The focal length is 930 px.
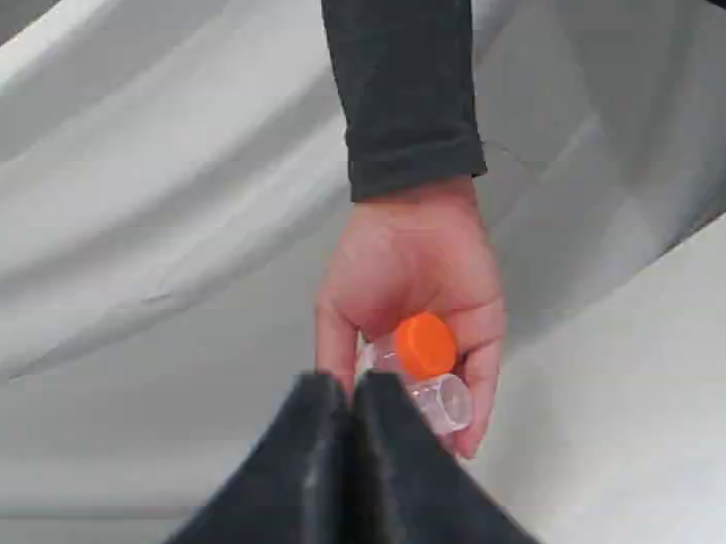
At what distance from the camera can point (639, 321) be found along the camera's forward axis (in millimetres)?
613

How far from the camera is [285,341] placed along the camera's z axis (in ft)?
3.883

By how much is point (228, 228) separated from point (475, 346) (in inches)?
27.16

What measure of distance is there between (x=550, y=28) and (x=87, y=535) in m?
0.892

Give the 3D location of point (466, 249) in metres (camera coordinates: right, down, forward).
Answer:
(0.050, -0.011, 0.450)

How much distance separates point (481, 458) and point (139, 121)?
647 millimetres

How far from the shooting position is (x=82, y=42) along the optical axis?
102.6 cm

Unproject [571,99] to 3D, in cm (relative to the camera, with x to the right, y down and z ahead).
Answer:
(25.3, -21.0, 112.6)

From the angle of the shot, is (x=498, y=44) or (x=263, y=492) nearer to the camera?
(x=263, y=492)

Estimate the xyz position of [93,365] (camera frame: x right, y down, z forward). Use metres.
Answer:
(-0.334, 0.116, 1.164)

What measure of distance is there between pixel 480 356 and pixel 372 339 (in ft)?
0.173

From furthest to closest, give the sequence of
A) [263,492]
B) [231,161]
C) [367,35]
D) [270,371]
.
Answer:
[270,371]
[231,161]
[367,35]
[263,492]

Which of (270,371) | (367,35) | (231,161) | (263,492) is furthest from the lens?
(270,371)

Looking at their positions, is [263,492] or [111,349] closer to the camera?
[263,492]

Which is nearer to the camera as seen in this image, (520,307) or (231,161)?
(231,161)

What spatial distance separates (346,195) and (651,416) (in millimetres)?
628

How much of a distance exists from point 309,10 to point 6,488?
2.390 ft

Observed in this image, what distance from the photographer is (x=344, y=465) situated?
0.099 meters

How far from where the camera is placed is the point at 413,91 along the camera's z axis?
0.459 metres

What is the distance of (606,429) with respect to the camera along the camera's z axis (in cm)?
54.6

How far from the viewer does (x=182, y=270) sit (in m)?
1.112

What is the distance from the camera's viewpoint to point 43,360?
114.8 cm

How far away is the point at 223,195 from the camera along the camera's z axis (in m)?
1.095
